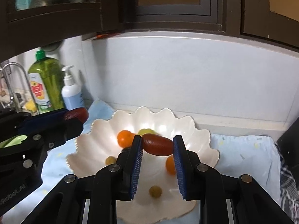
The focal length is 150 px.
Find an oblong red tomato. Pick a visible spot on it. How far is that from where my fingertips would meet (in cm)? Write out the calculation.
Where the fingertips would meet: at (158, 140), depth ~ 12.9 cm
Oblong red tomato: at (158, 146), depth ~ 11.5 cm
Forward = object depth - fingertip depth = 11.5 - 12.9 = -1.4 cm
Right of the fingertips ~ 0.0 cm
Down from the fingertips ~ 0.1 cm
Straight-line distance = sqrt(forward**2 + right**2 + down**2) = sqrt((-1.4)**2 + 0.0**2 + 0.1**2) = 1.4 cm
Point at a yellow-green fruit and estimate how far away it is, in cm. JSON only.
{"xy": [155, 191], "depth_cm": 22.1}
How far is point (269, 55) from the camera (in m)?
0.25
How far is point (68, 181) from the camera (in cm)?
6.1
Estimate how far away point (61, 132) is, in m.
0.10
